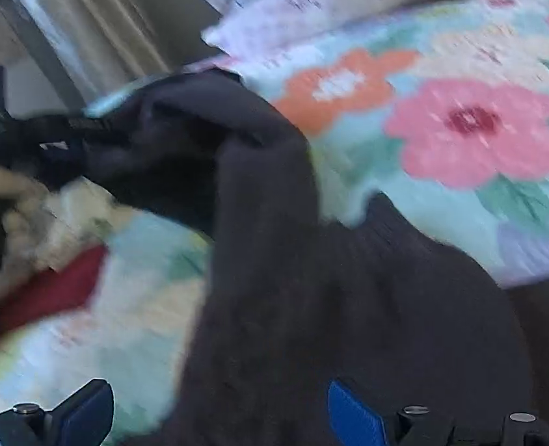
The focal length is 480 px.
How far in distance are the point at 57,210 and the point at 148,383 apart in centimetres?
24.3

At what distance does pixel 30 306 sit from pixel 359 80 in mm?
409

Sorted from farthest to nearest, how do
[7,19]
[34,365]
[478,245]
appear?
[7,19], [34,365], [478,245]

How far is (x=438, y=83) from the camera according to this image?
1.440 feet

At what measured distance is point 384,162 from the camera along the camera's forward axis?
376 mm

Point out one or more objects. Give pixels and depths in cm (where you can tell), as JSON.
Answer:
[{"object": "dark brown knit sweater", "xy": [331, 296]}, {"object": "floral quilt", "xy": [474, 127], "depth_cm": 36.8}]

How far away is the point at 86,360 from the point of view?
33.7cm

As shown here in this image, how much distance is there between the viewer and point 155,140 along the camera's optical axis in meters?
0.483

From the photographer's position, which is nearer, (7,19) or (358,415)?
(358,415)

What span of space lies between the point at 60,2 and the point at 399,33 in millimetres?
813

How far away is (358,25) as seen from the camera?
0.636 metres

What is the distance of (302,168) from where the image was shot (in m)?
0.358

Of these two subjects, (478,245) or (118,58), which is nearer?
(478,245)

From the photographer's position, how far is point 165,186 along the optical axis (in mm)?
473

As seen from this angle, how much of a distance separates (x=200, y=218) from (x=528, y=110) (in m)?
0.300

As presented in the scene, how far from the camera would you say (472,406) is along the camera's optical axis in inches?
6.89

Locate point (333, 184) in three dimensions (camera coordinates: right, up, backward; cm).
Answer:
(4.7, 3.1, -38.1)

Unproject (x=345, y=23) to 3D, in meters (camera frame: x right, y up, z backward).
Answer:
(0.105, 0.286, -0.646)
